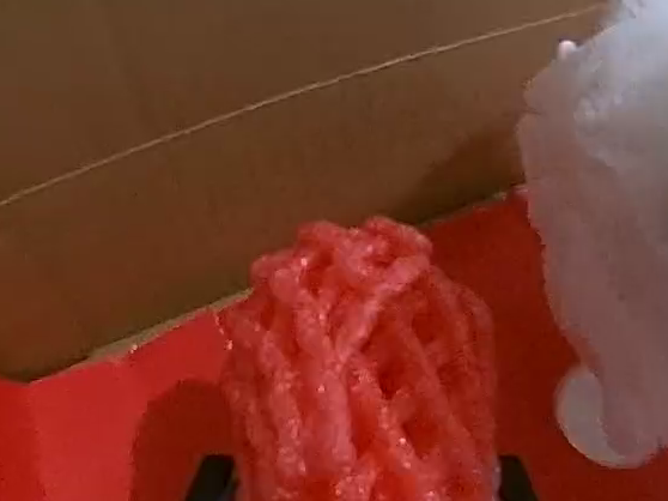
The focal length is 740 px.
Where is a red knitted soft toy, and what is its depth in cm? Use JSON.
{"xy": [360, 397], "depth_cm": 10.2}
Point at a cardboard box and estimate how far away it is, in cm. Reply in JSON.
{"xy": [22, 131], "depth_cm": 13.6}
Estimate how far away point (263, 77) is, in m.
0.15
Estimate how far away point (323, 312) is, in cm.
10.7
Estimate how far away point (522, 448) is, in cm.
18.7
